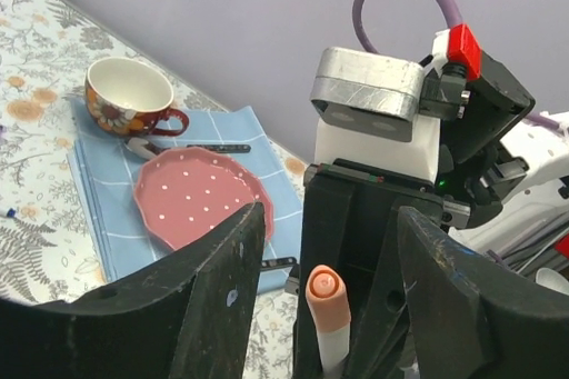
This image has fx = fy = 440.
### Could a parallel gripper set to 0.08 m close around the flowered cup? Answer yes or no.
No.

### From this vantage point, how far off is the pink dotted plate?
0.613 m.

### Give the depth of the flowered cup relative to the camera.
0.626 m.

